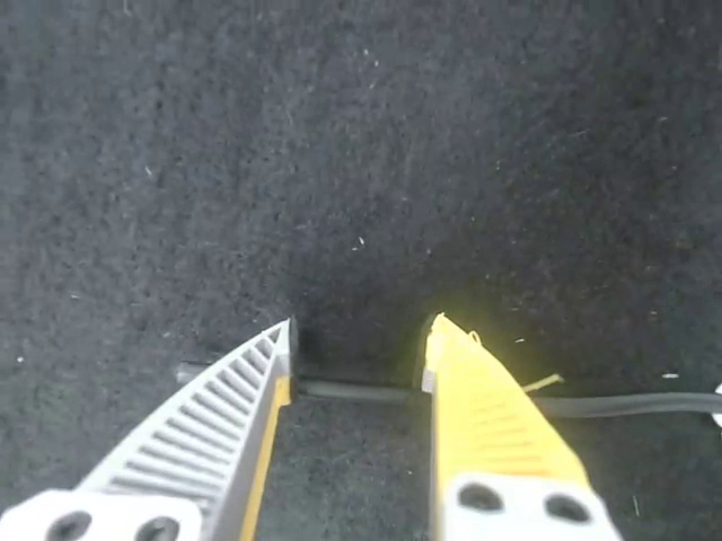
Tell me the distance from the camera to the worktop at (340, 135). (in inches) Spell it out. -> four inches
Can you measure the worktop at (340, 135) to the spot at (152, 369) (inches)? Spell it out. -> three inches
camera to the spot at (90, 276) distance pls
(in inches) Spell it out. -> five inches
